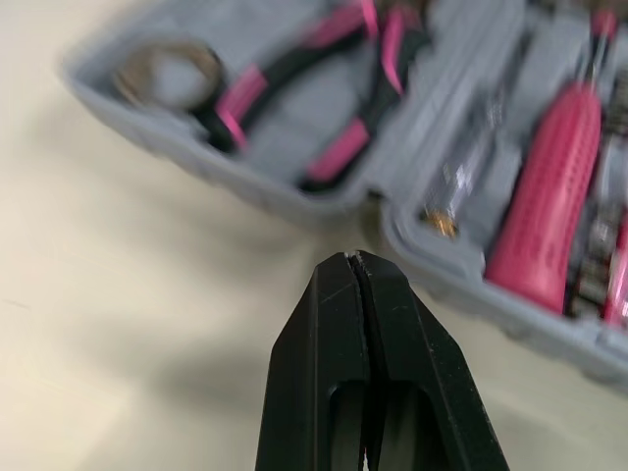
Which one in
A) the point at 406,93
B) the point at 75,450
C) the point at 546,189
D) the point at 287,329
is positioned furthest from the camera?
the point at 406,93

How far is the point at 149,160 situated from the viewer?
143 mm

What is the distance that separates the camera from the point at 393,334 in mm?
63

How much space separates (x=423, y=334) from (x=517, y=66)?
0.150m

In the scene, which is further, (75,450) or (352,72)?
(352,72)

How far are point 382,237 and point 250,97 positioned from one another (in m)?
0.074

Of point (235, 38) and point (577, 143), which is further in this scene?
point (235, 38)

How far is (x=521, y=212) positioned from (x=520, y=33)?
0.312ft

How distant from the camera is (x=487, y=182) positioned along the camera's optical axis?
0.142m

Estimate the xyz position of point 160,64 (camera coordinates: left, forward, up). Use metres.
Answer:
(0.064, 0.159, 0.070)

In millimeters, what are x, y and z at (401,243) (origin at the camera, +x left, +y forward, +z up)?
(-26, 119, -3)

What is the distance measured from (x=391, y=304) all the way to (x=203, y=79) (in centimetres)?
12.7

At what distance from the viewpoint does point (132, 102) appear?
0.484 feet

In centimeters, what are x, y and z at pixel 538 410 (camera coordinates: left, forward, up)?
(-6.4, 11.1, -5.1)

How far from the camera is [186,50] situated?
6.47 inches

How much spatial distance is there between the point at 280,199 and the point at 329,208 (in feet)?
0.054

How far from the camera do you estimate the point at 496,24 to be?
0.174 metres

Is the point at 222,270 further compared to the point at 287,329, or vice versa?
the point at 222,270

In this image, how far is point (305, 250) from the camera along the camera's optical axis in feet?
0.430

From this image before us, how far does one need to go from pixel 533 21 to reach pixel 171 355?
20.7 centimetres

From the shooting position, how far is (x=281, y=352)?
64 mm

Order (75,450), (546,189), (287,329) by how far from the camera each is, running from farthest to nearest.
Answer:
1. (546,189)
2. (75,450)
3. (287,329)

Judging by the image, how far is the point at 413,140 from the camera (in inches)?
5.61
